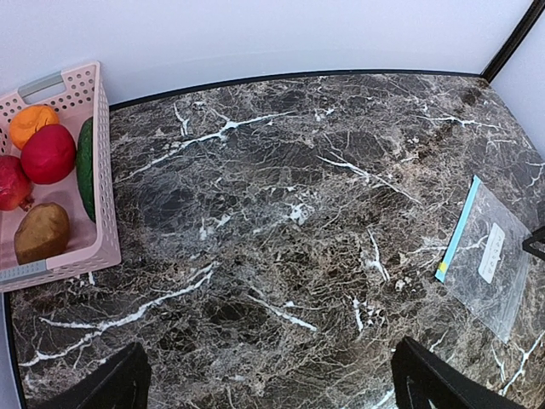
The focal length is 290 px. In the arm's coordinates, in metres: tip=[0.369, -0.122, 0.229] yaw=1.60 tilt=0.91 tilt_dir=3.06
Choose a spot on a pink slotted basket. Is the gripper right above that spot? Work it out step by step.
Pink slotted basket: pixel (94, 246)
Where the gripper would land: (243, 351)
Error right in the picture ≈ -0.141 m
Error up in the picture ≈ 0.080 m
Picture right, in the arm's axes = (cos(yaw), sin(yaw)) = (cos(1.60), sin(1.60)) = (-0.029, 1.000)
Picture up, in the arm's axes = (-sin(yaw), cos(yaw)) = (-1.000, -0.029)
Move = error right × picture right + error up × picture up = -0.141 × (-0.029, 1.000) + 0.080 × (-1.000, -0.029) = (-0.076, -0.143) m
Target = tip + move = (0.369, -0.122) + (-0.076, -0.143) = (0.293, -0.265) m
Length of the move = √((-0.076)² + (-0.143)²) = 0.162 m
Lined up (within 0.02 m)? 0.162 ≥ 0.02, so no
